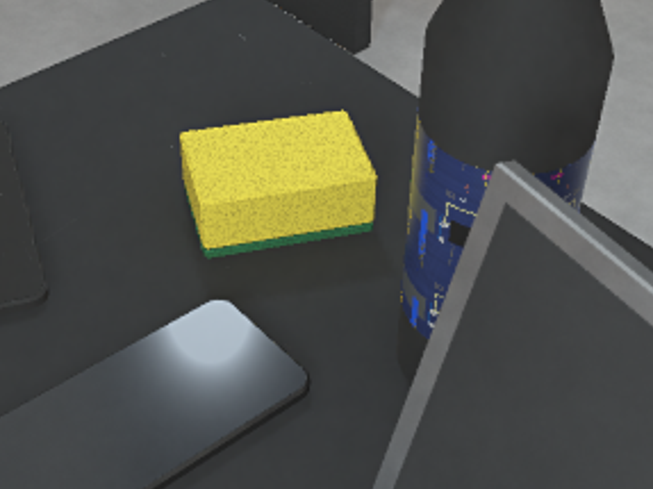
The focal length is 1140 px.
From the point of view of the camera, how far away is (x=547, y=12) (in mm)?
416

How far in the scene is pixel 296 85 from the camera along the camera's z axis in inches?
29.39

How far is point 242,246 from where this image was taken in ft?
2.061

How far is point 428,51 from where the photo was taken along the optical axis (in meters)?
0.448

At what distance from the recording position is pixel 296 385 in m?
0.554

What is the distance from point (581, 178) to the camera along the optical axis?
1.549ft

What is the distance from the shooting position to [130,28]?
208.5cm

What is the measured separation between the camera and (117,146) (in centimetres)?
69.6

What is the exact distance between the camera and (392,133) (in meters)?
0.713
